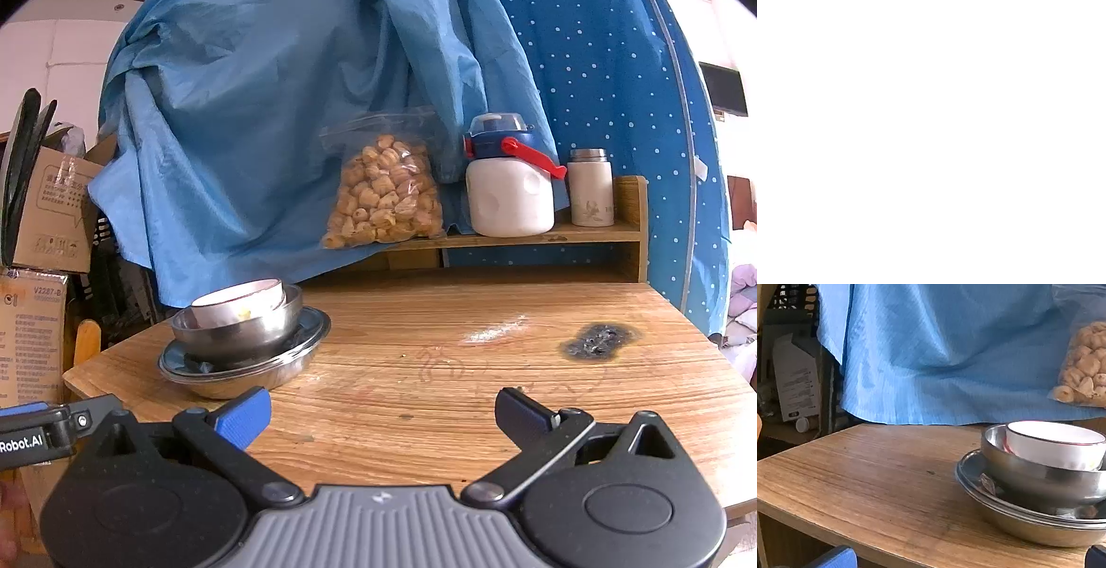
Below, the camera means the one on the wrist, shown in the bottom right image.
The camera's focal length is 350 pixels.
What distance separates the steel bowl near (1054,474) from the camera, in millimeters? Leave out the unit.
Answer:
246
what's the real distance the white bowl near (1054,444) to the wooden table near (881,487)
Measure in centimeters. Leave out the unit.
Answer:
15.9
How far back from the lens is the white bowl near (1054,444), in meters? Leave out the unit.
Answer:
0.261
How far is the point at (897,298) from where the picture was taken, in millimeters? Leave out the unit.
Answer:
521
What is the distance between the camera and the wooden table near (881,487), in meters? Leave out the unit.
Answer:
0.321
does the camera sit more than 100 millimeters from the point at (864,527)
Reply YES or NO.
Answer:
YES
